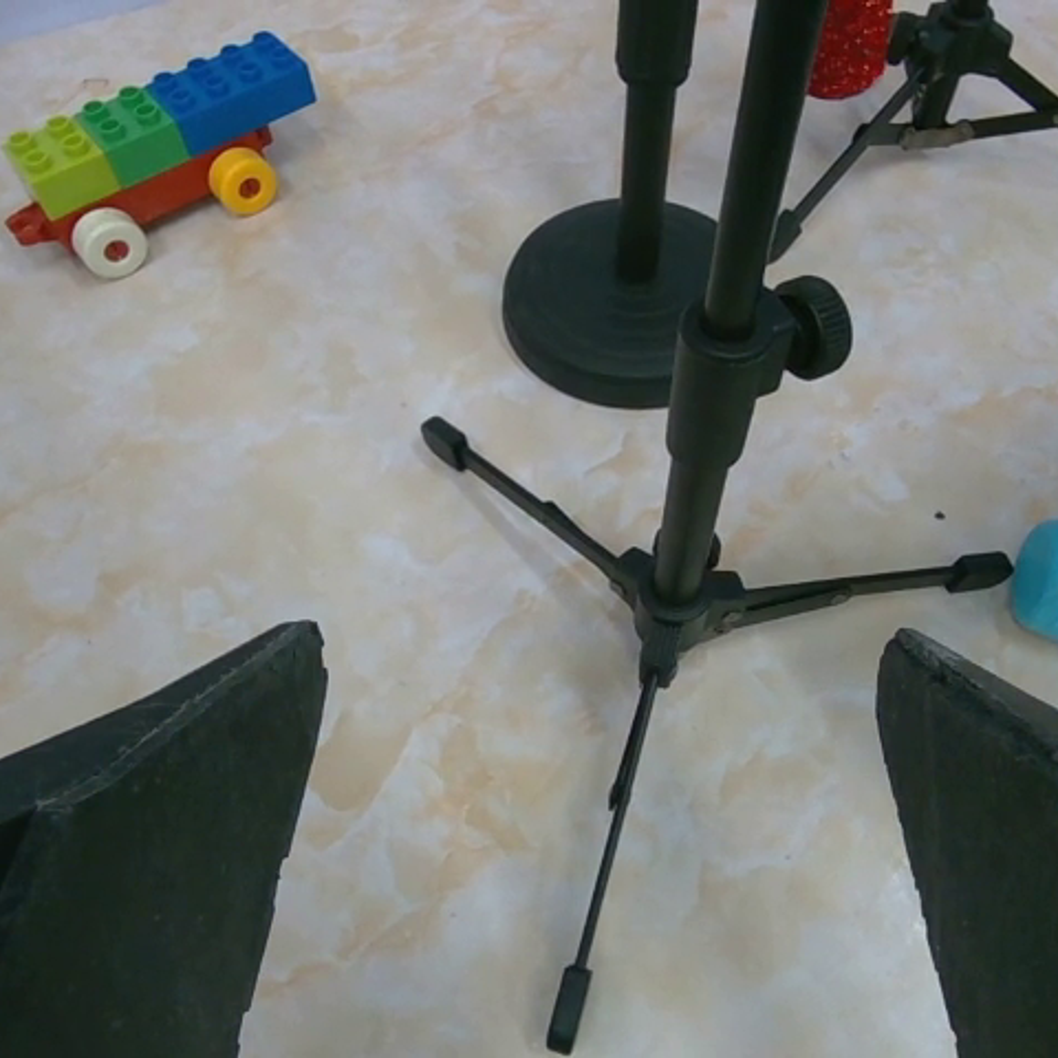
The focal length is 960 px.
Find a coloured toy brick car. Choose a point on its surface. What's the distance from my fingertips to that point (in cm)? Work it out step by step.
Where the fingertips would meet: pixel (590, 653), depth ≈ 14.9 cm
Coloured toy brick car: pixel (157, 148), depth ≈ 40.1 cm
Forward = object depth - fingertip depth = 40.1 - 14.9 = 25.2 cm
Right of the fingertips ≈ -18.4 cm
Down from the fingertips ≈ -18.1 cm
Straight-line distance = √(forward² + right² + down²) = √(25.2² + (-18.4)² + (-18.1)²) = 36.1 cm
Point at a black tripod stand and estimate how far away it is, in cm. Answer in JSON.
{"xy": [759, 331], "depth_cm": 18.9}
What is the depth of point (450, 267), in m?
0.42
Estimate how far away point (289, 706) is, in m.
0.13
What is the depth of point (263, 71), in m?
0.42
